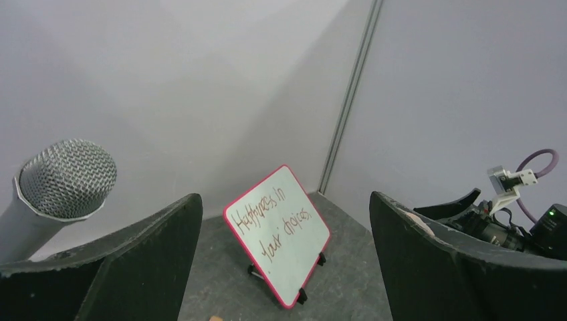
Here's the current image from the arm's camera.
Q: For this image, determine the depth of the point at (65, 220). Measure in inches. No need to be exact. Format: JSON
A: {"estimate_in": 7}
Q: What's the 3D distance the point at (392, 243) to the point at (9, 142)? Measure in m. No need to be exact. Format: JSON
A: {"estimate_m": 0.75}
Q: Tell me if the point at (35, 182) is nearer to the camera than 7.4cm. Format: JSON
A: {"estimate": false}
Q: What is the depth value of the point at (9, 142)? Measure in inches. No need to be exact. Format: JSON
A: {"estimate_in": 22}
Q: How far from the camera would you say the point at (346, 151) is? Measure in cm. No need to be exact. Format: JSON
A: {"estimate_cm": 114}
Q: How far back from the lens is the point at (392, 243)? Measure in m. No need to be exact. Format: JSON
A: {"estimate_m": 0.11}
